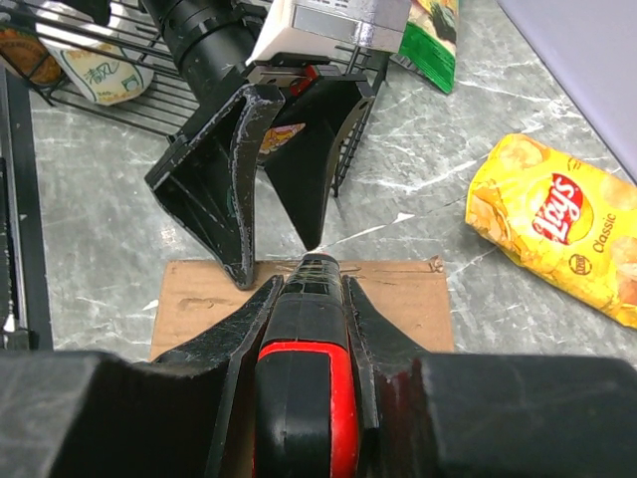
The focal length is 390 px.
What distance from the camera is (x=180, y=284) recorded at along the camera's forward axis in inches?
9.93

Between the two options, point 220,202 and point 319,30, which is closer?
point 319,30

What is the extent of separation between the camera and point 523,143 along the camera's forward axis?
0.473m

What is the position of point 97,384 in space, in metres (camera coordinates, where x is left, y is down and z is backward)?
(0.021, 0.013, -0.035)

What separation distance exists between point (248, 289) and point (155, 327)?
62 millimetres

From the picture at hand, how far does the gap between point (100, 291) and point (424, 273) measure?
376 mm

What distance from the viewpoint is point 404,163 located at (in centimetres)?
49.7

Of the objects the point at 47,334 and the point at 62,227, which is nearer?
the point at 47,334

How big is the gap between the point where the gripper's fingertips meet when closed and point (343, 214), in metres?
0.327

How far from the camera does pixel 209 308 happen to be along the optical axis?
0.804 ft

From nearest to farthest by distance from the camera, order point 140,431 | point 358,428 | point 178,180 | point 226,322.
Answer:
point 140,431 < point 358,428 < point 226,322 < point 178,180

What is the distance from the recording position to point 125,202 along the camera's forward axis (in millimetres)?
484

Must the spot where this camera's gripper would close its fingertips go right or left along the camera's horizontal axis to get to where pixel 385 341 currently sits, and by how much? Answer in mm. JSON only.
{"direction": "right", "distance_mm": 19}

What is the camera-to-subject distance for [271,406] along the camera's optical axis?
7.1 cm

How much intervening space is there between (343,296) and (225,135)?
0.382 ft

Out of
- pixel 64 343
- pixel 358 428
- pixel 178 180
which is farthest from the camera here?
pixel 64 343

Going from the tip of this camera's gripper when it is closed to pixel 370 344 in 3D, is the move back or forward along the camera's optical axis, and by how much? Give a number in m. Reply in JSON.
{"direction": "back", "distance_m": 0.065}

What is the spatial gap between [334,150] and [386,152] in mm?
249

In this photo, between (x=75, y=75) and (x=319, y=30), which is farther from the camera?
(x=75, y=75)

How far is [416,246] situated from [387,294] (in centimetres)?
22.4

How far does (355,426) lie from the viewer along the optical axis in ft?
0.234

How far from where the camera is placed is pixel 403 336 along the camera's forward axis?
91 mm

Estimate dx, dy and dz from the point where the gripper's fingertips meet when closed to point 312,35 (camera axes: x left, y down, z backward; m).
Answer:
(0.001, -0.117, -0.040)

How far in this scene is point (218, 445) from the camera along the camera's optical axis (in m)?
0.066

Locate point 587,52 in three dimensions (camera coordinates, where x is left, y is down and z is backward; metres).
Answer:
(-0.337, -0.237, -0.497)

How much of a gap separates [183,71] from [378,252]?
29.0 centimetres

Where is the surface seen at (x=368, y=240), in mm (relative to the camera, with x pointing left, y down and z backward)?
(-50, 4, -460)
